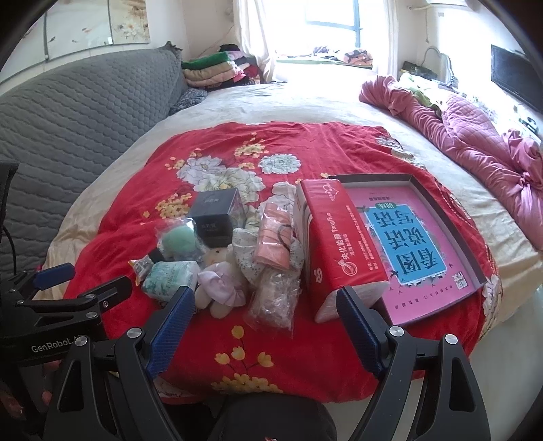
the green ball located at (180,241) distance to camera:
28.4 cm
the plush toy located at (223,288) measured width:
6.3 cm
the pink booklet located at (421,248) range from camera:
29.2 cm
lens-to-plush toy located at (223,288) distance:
24.6 cm
